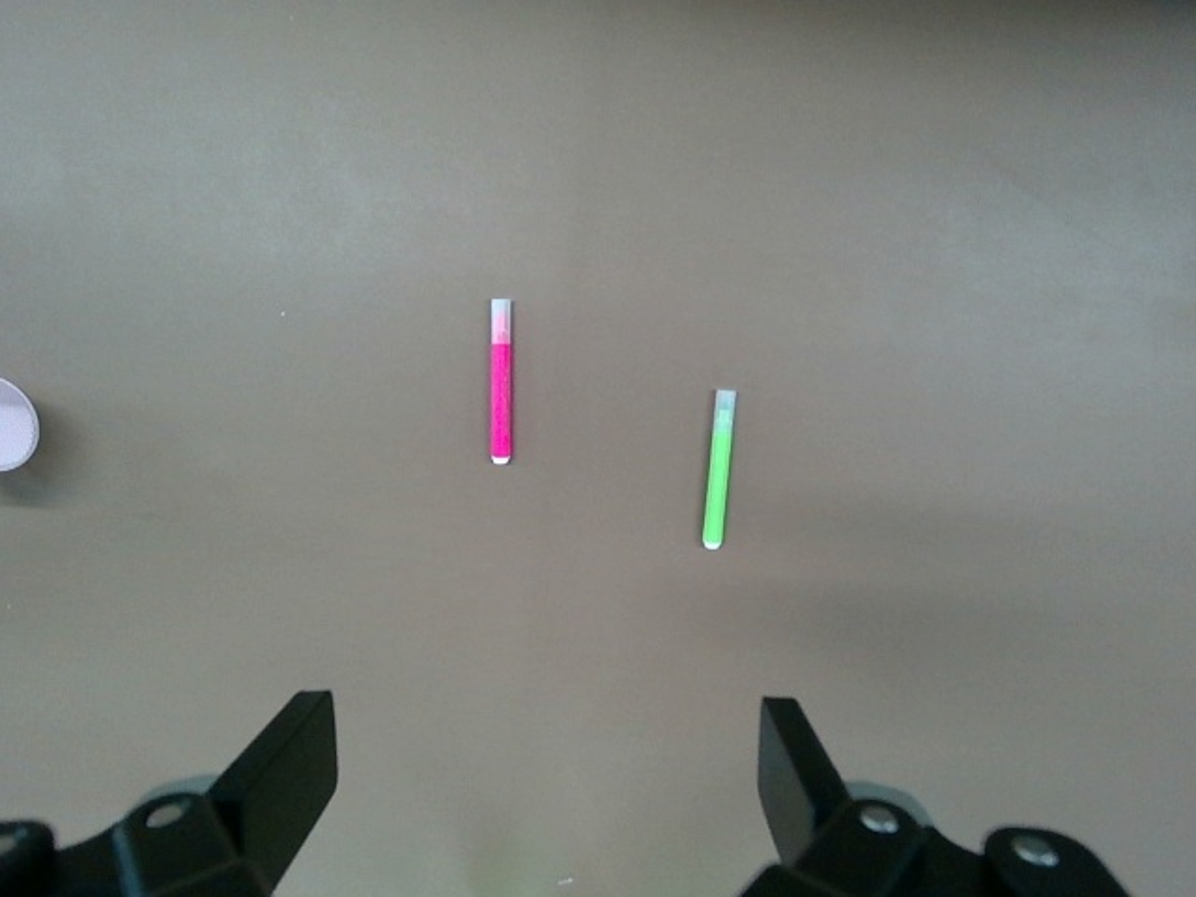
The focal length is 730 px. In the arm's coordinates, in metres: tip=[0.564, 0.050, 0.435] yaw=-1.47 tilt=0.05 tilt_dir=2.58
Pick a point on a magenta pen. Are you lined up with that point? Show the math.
Magenta pen: pixel (501, 380)
Where the gripper would land: (600, 441)
Offset right in the image ≈ -0.080 m
Offset up in the image ≈ 0.051 m
Image right, in the arm's axes = (cos(yaw), sin(yaw)) = (cos(-1.47), sin(-1.47)) = (0.101, -0.995)
Image up, in the arm's axes = (-sin(yaw), cos(yaw)) = (0.995, 0.101)
Move = offset right · image right + offset up · image up = -0.080 · (0.101, -0.995) + 0.051 · (0.995, 0.101) = (0.043, 0.085) m
New position = tip + move = (0.564, 0.050) + (0.043, 0.085) = (0.607, 0.135) m
Distance to move = √(0.043² + 0.085²) = 0.095 m
Lined up (within 0.02 m)? 0.095 ≥ 0.02, so no
